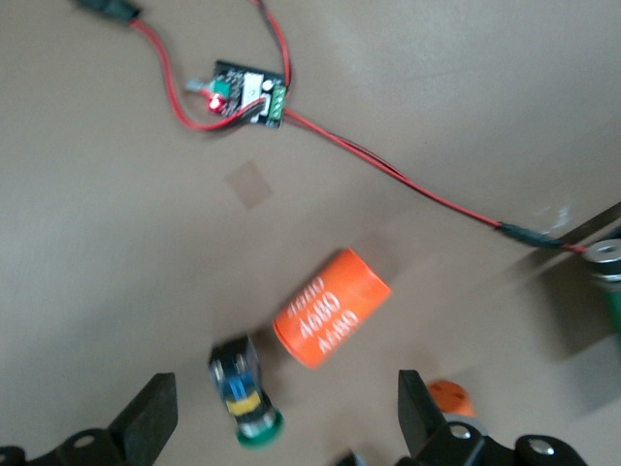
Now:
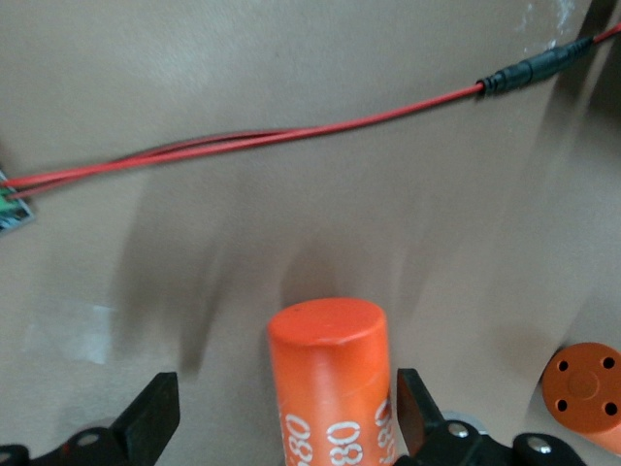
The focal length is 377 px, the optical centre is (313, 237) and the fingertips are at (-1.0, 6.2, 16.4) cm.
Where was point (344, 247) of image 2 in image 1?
[386, 245]
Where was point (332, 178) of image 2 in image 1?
[405, 211]
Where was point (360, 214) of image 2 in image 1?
[404, 237]
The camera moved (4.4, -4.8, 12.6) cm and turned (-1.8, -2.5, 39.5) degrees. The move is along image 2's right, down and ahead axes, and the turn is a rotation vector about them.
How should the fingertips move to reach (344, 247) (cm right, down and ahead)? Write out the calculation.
Match in image 1: (386, 245)
Lens distortion: small
With the camera's turn undone = (386, 245) rotated by (1.8, 2.5, -39.5) degrees = (386, 180)
Disparity in y = 180 - 247 = -67 px
Pixels from centre = 180 - 237 = -57 px
Depth = (focal length * move down - pixels from centre * move ahead) / disparity = (377 * (-4.8) - (-57) * 12.6) / (-67) = (-1809.6 - (-718.2)) / (-67) = -1091.4 / (-67) = 16.3 cm
Right of the camera = (x - centre x) * depth / focal length = (344 - 313) * 16.3 / 377 = 1.3 cm
Down from the camera = (y - centre y) * depth / focal length = (247 - 237) * 16.3 / 377 = 0.4 cm
Offset = (right, down, depth) - fingertips = (1.3, 0.4, 16.3) - (-1.0, 6.2, 16.4) = (2.3, -5.8, -0.1) cm
Would closing now pinch that exact spot? no
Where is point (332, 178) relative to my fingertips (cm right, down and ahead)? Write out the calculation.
Match in image 1: (405, 211)
Lens distortion: small
With the camera's turn undone = (405, 211) rotated by (1.8, 2.5, -39.5) degrees = (380, 141)
Disparity in x = 380 - 332 = 48 px
Pixels from centre = 380 - 313 = 67 px
Depth = (focal length * move right - pixels from centre * move ahead) / disparity = (377 * 4.4 - 67 * 12.6) / 48 = (1658.8 - 844.2) / 48 = 814.6 / 48 = 17.0 cm
Right of the camera = (x - centre x) * depth / focal length = (332 - 313) * 17.0 / 377 = 0.9 cm
Down from the camera = (y - centre y) * depth / focal length = (178 - 237) * 17.0 / 377 = -2.7 cm
Offset = (right, down, depth) - fingertips = (0.9, -2.7, 17.0) - (-1.0, 6.2, 16.4) = (1.9, -8.9, 0.6) cm
Would closing now pinch that exact spot? no
